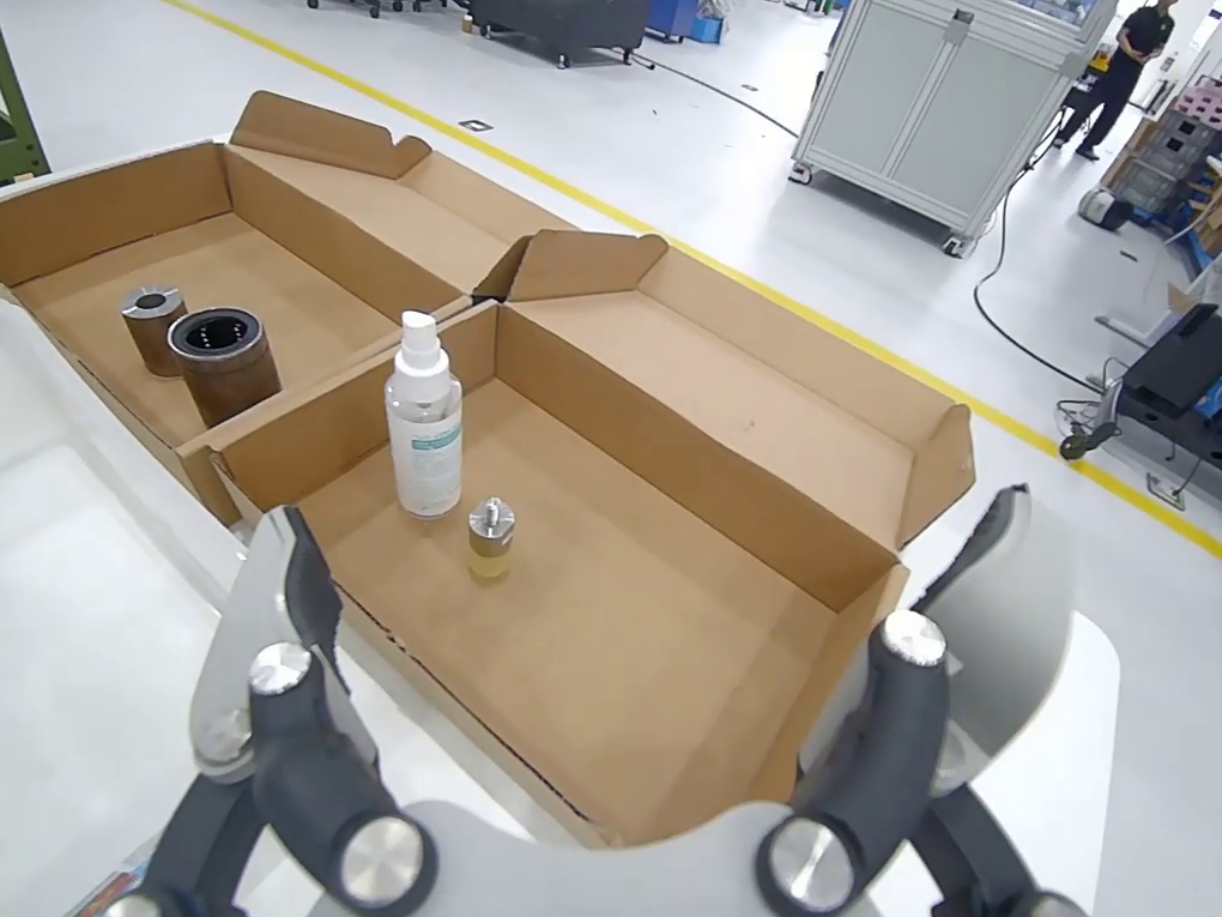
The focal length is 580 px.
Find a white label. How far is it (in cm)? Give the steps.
Pixel: (427, 451)
Opposite edges: (394, 463), (460, 463)
Span in pixels = 460 − 394 = 66 px
True span ≈ 3.7 cm
Depth = focal length × true span ÷ span in pixels = 580 × 3.7 ÷ 66 = 32.5 cm
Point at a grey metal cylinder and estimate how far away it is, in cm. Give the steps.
Pixel: (224, 359)
Opposite edges: (183, 378), (266, 340)
Span in pixels = √((266 − 183)² + (378 − 340)²) = 91 px
True span ≈ 5.1 cm
Depth = focal length × true span ÷ span in pixels = 580 × 5.1 ÷ 91 = 32.5 cm
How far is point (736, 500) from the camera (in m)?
0.39
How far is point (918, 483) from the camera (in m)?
0.41
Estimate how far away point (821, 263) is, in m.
2.07
